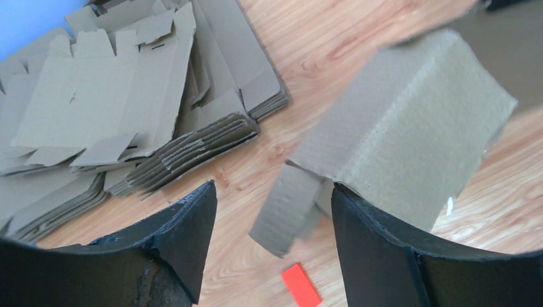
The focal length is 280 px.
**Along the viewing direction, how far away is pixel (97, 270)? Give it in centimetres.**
4.9 cm.

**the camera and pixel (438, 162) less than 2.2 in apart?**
No.

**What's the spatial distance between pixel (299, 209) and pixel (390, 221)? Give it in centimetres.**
5.0 cm.

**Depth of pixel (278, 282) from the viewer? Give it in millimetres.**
338 mm.

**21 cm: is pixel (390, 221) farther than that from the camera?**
No.

